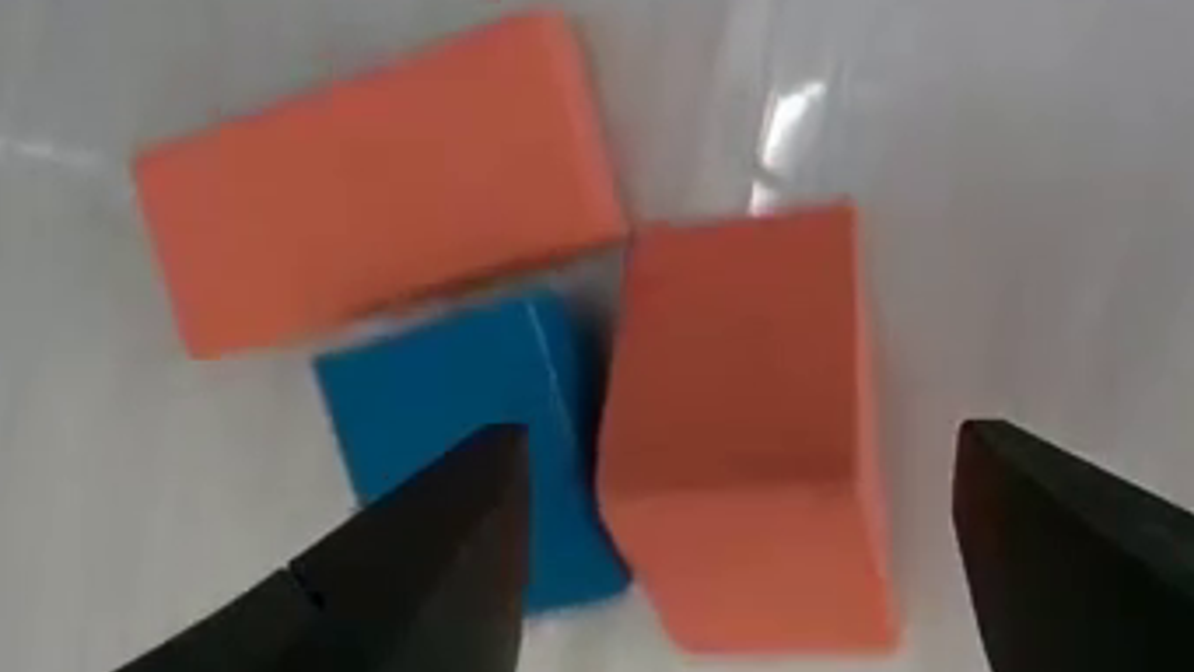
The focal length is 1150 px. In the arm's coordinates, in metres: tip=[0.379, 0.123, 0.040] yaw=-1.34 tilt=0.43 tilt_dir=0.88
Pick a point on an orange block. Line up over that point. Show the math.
Orange block: pixel (747, 474)
Where the gripper would land: (784, 480)
Error right in the picture ~ -0.004 m
Error up in the picture ~ 0.001 m
Picture right, in the arm's axes = (cos(yaw), sin(yaw)) = (cos(-1.34), sin(-1.34)) = (0.229, -0.973)
Picture up, in the arm's axes = (-sin(yaw), cos(yaw)) = (0.973, 0.229)
Move = error right * picture right + error up * picture up = -0.004 * (0.229, -0.973) + 0.001 * (0.973, 0.229) = (0.000, 0.004) m
Goal = tip + move = (0.379, 0.123) + (0.000, 0.004) = (0.379, 0.127) m
Distance to move = sqrt(0.000**2 + 0.004**2) = 0.004 m
Lined up to begin with (within 0.02 m)? 0.004 < 0.02, so yes
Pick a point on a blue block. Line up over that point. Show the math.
Blue block: pixel (453, 383)
Where the gripper would land: (784, 480)
Error right in the picture ~ -0.038 m
Error up in the picture ~ 0.009 m
Picture right, in the arm's axes = (cos(yaw), sin(yaw)) = (cos(-1.34), sin(-1.34)) = (0.229, -0.973)
Picture up, in the arm's axes = (-sin(yaw), cos(yaw)) = (0.973, 0.229)
Move = error right * picture right + error up * picture up = -0.038 * (0.229, -0.973) + 0.009 * (0.973, 0.229) = (0.000, 0.039) m
Goal = tip + move = (0.379, 0.123) + (0.000, 0.039) = (0.379, 0.162) m
Distance to move = sqrt(0.000**2 + 0.039**2) = 0.039 m
Lined up to begin with (within 0.02 m)? 0.039 >= 0.02, so no
